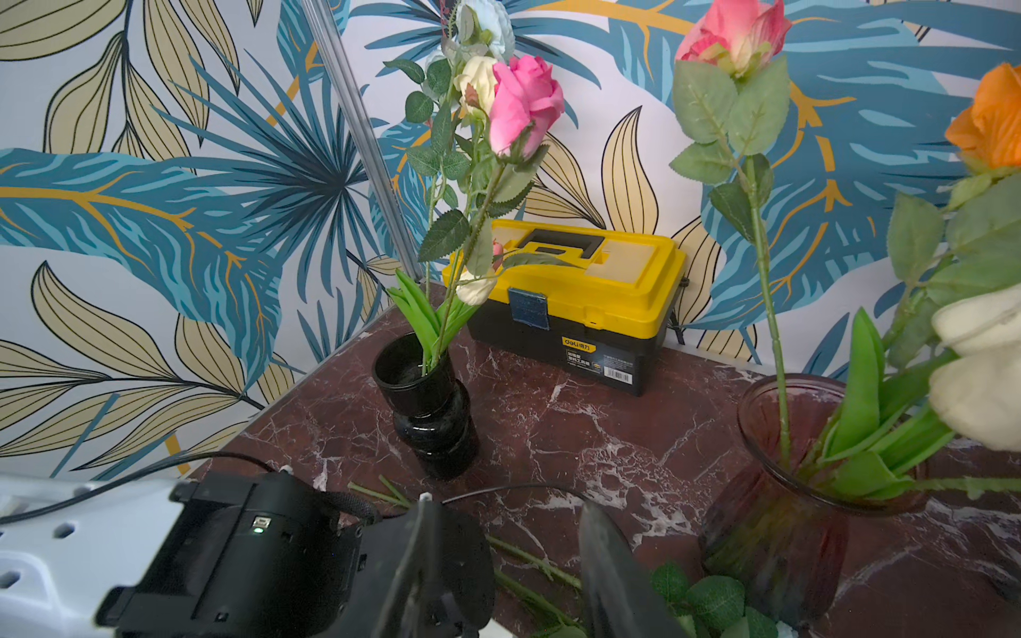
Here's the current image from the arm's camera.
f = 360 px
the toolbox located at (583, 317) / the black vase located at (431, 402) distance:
8.9 inches
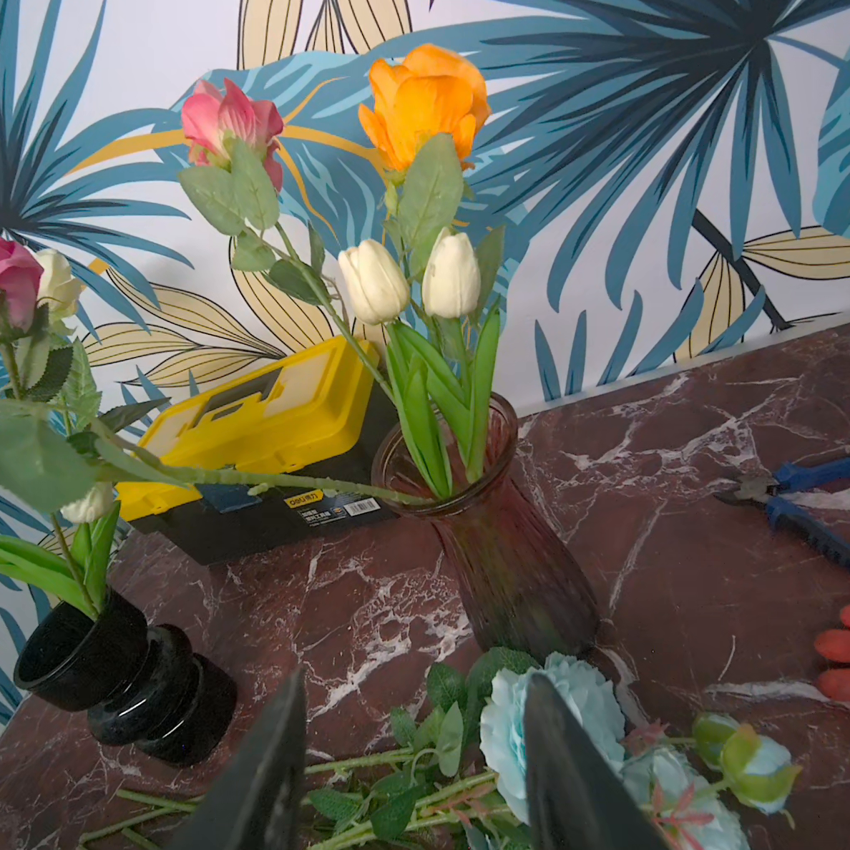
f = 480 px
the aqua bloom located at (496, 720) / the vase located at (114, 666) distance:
13.8 inches
